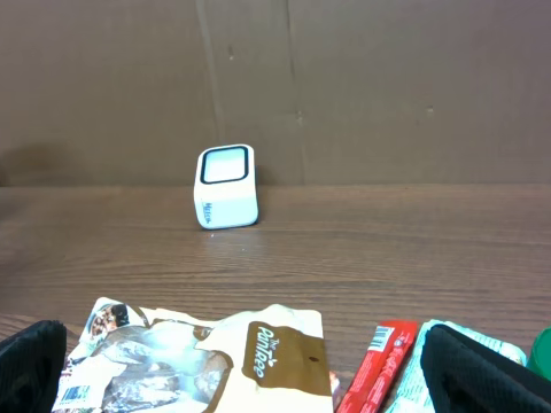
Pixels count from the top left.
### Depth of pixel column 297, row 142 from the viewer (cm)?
Pixel column 297, row 142 sits about 62.3 cm away.

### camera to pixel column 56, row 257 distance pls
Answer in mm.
The depth is 520 mm.

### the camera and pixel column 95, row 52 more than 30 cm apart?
yes

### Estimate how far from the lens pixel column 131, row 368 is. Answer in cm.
I'd say 28.8 cm.

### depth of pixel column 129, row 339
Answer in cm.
Roughly 32.4 cm from the viewpoint.

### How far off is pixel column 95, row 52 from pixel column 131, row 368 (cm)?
Somewhere around 59.5 cm.

